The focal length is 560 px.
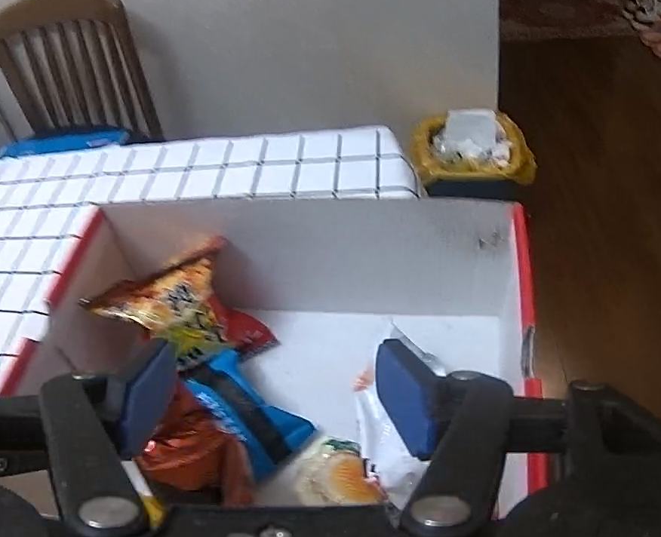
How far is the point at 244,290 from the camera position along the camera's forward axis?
0.368 metres

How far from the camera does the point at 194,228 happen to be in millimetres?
333

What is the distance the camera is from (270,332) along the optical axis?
36.6 cm

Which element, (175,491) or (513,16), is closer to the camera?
(175,491)

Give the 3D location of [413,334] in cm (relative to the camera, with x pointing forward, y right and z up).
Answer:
(35.4, 5.3, -4.2)

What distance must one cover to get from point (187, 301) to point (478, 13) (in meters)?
0.957

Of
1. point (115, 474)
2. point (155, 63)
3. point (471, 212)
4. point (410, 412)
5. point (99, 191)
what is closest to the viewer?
point (115, 474)

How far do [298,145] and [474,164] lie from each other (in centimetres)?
66.9

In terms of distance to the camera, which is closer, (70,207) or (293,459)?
(293,459)

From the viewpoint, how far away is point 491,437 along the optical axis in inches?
3.09

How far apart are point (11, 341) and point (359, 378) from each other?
272mm

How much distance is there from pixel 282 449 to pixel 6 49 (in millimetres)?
1153

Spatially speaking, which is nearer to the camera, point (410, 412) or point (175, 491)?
point (410, 412)

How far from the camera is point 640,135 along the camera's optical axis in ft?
4.964

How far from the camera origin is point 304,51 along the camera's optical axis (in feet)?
3.591

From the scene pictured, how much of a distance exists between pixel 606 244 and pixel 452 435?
1.356 metres

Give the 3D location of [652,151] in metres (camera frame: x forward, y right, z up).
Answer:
(1.456, 0.970, 0.325)

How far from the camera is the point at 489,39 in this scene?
106.0 centimetres

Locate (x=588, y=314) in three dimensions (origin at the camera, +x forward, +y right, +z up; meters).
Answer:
(1.141, 0.566, -0.108)

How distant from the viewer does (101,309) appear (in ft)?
1.019

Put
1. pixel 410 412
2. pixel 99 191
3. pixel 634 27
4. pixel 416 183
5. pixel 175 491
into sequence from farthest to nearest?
pixel 634 27
pixel 99 191
pixel 416 183
pixel 175 491
pixel 410 412

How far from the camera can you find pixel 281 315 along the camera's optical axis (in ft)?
1.238

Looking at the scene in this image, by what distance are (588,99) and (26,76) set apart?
5.427 feet
